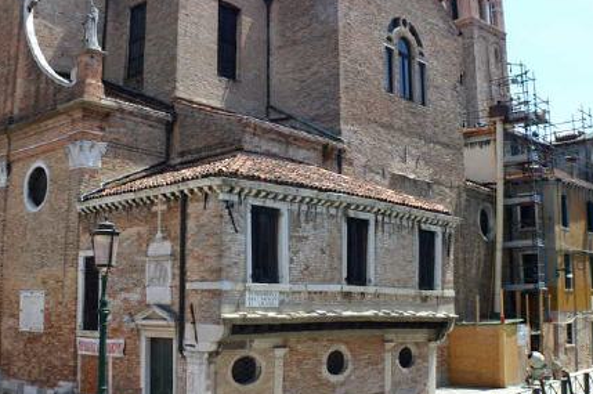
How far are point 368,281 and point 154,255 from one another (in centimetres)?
482

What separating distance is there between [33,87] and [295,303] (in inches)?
357

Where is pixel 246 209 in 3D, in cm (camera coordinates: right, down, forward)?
(-94, 23, 1391)

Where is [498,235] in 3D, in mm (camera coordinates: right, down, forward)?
(7249, 1385, 26859)

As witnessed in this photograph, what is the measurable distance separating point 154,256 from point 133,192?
1.39 m

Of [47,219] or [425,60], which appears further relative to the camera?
[425,60]

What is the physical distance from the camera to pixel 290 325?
570 inches

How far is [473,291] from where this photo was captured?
25.7 m

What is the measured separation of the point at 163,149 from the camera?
1821 centimetres

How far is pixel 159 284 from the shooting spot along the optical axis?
567 inches

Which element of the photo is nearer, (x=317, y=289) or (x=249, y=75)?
(x=317, y=289)

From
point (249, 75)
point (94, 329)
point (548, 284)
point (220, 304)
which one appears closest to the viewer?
point (220, 304)

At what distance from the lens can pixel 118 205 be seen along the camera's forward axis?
50.9 feet

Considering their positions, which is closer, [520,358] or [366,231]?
[366,231]

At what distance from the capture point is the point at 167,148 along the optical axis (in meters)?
18.3

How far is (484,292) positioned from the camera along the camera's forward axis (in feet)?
87.3

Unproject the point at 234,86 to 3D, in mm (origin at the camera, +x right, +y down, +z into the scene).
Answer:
(-1830, -3254, 21667)

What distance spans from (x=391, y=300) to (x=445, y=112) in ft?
33.4

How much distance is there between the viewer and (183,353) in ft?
44.9

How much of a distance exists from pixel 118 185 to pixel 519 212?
17181 mm

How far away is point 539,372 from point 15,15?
1893cm

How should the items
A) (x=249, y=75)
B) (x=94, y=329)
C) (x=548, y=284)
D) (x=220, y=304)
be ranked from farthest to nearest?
(x=548, y=284) → (x=249, y=75) → (x=94, y=329) → (x=220, y=304)

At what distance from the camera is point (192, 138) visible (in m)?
17.8
